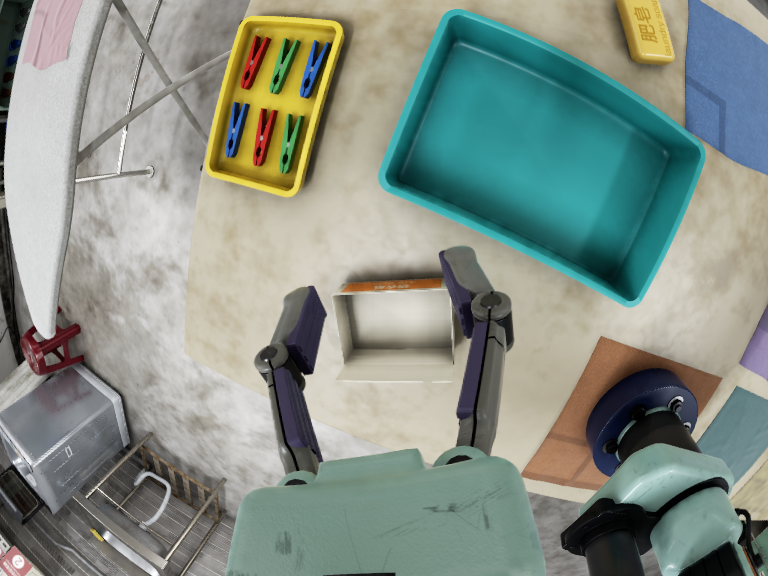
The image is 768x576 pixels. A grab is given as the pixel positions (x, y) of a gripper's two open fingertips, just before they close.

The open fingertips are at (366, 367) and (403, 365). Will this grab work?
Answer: No

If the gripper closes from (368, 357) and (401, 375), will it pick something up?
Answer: No

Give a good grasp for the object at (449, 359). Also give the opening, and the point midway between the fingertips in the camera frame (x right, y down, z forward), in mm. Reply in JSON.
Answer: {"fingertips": [[386, 385], [398, 345]], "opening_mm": 57, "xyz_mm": [10, 90, 399]}

